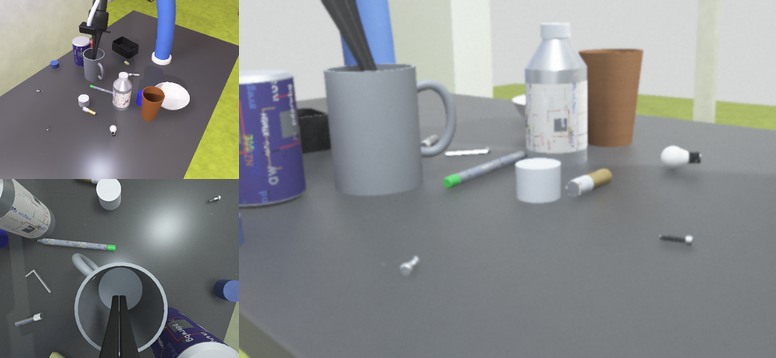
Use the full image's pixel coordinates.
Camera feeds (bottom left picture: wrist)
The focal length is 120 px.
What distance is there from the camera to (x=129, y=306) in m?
0.212

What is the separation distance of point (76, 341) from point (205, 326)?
22.7cm

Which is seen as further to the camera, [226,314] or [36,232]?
[226,314]

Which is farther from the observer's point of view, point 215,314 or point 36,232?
point 215,314

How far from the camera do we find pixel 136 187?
8.56 inches

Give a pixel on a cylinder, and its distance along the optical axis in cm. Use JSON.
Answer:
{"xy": [109, 193], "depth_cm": 18.9}

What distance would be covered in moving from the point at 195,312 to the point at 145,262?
12.3 cm

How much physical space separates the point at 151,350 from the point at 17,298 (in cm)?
25.2

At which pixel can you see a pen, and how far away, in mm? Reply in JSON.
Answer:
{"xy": [77, 244], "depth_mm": 207}

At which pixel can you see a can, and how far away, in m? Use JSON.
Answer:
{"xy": [188, 340], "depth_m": 0.117}

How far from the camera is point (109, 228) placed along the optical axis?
0.713 ft

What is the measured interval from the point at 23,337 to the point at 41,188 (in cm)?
26.5

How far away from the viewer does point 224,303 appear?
0.707ft

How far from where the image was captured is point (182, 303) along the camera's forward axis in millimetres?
216

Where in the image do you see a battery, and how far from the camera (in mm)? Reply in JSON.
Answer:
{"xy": [29, 319], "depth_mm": 206}

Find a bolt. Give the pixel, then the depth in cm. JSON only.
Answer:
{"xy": [215, 198], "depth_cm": 21.1}

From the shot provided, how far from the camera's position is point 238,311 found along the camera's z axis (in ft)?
1.621

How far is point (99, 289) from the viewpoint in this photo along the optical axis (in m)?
0.213

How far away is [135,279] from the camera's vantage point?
21.2 centimetres

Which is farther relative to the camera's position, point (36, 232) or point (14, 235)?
point (14, 235)

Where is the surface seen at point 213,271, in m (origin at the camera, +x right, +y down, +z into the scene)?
(0.166, 0.005, 0.216)

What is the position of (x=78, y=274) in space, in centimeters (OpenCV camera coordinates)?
(-7.1, 0.9, 21.7)

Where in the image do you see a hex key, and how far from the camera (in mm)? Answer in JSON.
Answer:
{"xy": [39, 279], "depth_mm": 213}
